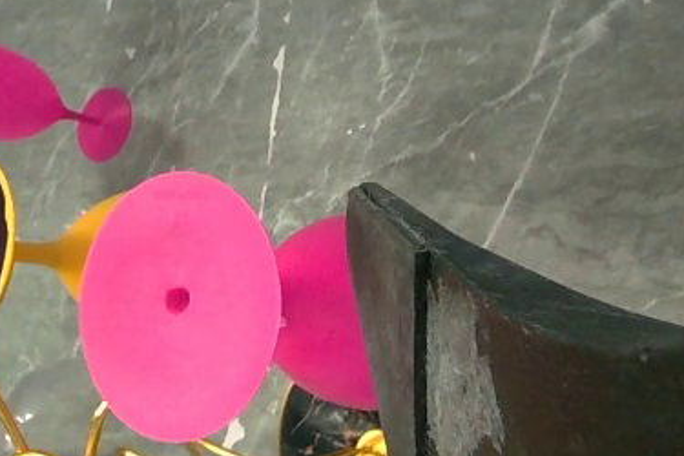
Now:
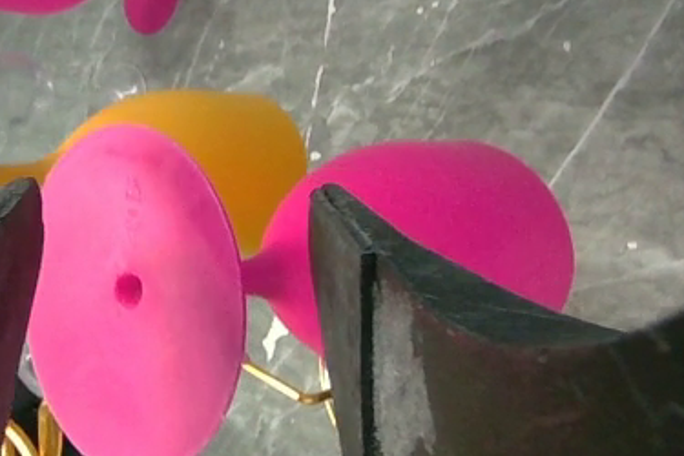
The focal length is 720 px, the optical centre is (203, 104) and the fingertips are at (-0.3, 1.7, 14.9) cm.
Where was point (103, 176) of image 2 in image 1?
[151, 215]
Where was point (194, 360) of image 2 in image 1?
[236, 346]
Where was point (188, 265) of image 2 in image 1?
[231, 276]
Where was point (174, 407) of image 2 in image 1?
[218, 382]
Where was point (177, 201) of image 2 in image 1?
[222, 228]
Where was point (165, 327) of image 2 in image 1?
[210, 324]
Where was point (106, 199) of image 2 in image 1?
[155, 232]
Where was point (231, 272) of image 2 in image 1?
[271, 279]
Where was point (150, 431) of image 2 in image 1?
[197, 400]
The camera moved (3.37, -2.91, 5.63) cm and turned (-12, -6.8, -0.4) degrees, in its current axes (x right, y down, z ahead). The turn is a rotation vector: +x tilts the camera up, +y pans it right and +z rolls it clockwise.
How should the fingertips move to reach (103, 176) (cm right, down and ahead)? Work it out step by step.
Same point in image 1: (151, 215)
Lens distortion: small
With the camera's turn undone = (151, 215) rotated by (12, 6.8, 0.4) degrees = (237, 63)
Disparity in x = 237 − 103 = 134 px
Pixels from centre = 237 − 203 = 34 px
Depth = (focal length × move right − pixels from centre × move ahead) ÷ disparity = (720 × 3.37 − 34 × 5.63) ÷ 134 = (2426.4 − 191.42) ÷ 134 = 2234.98 ÷ 134 = 16.7 cm
Right of the camera = (x − centre x) × depth ÷ focal length = (103 − 203) × 16.7 ÷ 720 = -2.3 cm
Down from the camera = (y − centre y) × depth ÷ focal length = (176 − 104) × 16.7 ÷ 720 = 1.7 cm
Offset = (right, down, depth) − fingertips = (-2.3, 1.7, 16.7) − (-0.3, 1.7, 14.9) = (-2.0, 0.0, 1.8) cm
Between the fingers? maybe
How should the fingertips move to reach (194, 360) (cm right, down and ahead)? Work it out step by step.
Same point in image 1: (236, 346)
Lens distortion: small
With the camera's turn undone = (236, 346) rotated by (12, 6.8, 0.4) degrees = (318, 189)
Disparity in y = 189 − 360 = -171 px
Pixels from centre = 189 − 104 = 85 px
Depth = (focal length × move down − pixels from centre × move ahead) ÷ disparity = (720 × (-2.91) − 85 × 5.63) ÷ (-171) = (-2095.2 − 478.55) ÷ (-171) = -2573.75 ÷ (-171) = 15.1 cm
Right of the camera = (x − centre x) × depth ÷ focal length = (194 − 203) × 15.1 ÷ 720 = -0.2 cm
Down from the camera = (y − centre y) × depth ÷ focal length = (360 − 104) × 15.1 ÷ 720 = 5.4 cm
Offset = (right, down, depth) − fingertips = (-0.2, 5.4, 15.1) − (-0.3, 1.7, 14.9) = (0.1, 3.7, 0.2) cm
Between the fingers? no
